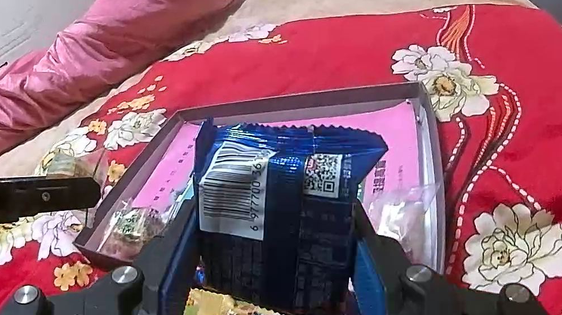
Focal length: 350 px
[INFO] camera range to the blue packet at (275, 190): 9.7 cm.
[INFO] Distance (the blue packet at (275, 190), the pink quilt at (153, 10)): 84.8 cm.
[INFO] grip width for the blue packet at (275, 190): 4.7 cm.
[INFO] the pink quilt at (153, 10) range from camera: 82.7 cm.
